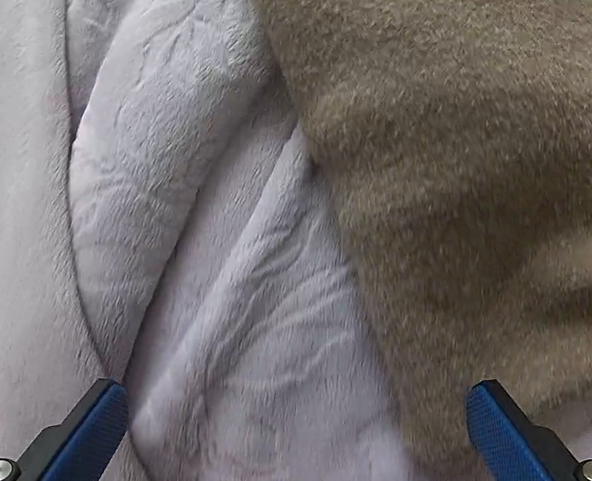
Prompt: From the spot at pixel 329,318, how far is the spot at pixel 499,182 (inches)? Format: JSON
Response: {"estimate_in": 2.7}

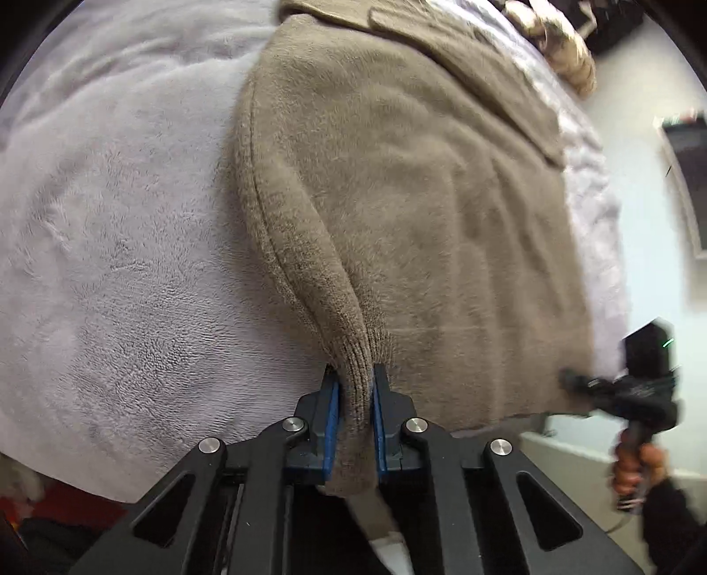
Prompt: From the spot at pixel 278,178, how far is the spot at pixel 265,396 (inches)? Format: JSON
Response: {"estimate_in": 3.7}

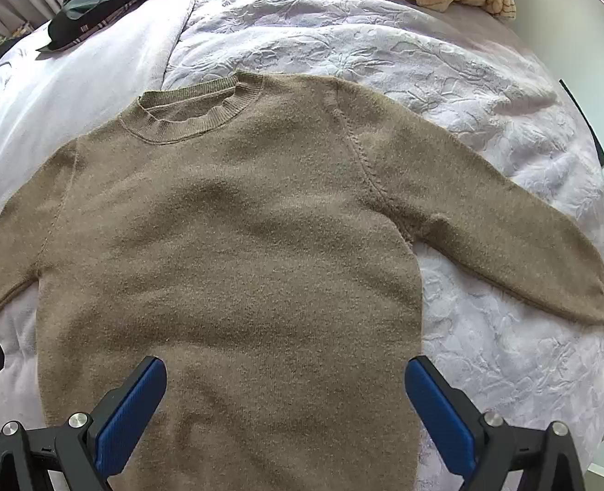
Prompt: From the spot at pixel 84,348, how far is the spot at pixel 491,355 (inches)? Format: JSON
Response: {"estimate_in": 15.3}

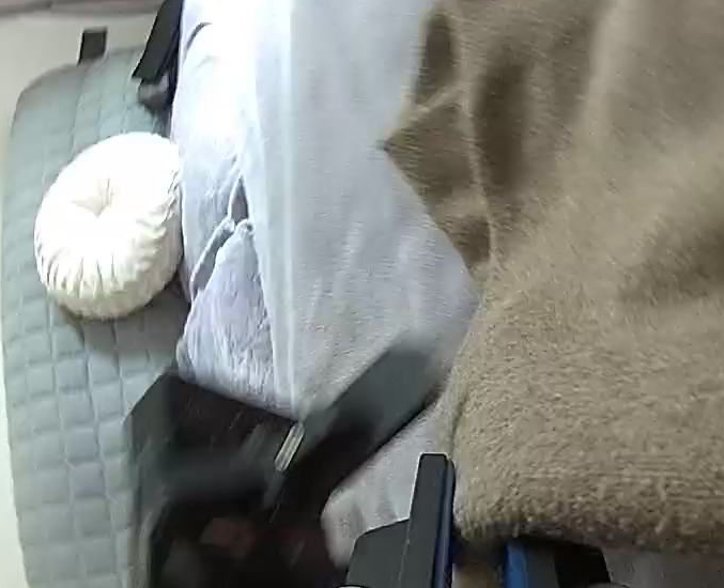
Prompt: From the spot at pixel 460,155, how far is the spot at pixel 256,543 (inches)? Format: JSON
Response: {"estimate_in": 6.4}

